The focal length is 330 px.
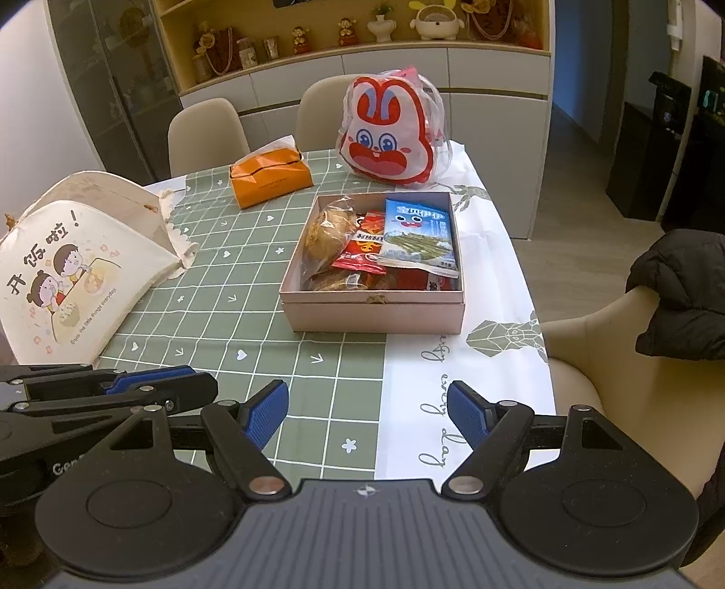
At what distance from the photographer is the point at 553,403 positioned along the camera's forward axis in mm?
294

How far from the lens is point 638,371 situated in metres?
0.433

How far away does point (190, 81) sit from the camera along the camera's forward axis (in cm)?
126.3

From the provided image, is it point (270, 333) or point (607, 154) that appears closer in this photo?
point (270, 333)

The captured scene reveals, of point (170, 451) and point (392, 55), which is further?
point (392, 55)

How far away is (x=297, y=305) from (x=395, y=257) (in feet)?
0.392

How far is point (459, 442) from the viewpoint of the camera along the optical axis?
0.956 feet

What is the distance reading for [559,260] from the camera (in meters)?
1.501

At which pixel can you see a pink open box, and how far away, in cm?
(376, 312), 36.1 cm

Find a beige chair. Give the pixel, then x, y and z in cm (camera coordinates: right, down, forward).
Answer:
[634,384], at (47.0, 13.9, 44.3)

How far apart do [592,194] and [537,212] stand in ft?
1.886

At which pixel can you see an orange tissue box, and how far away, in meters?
(269,177), 0.598 meters

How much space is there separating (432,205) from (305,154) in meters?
0.400

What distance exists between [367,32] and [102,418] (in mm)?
1683

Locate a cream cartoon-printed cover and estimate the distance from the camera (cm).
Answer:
[77, 262], 39.3 cm

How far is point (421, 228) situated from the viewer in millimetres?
415

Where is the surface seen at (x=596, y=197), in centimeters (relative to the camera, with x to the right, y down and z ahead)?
(154.8, -73.2, 181.6)

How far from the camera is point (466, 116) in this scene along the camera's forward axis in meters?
1.194

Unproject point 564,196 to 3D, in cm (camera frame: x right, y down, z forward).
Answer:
(128.0, -70.4, 183.8)

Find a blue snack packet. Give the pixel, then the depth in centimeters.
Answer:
(420, 236), 40.0 centimeters

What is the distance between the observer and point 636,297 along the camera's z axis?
1.545ft

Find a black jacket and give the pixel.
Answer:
(680, 291)
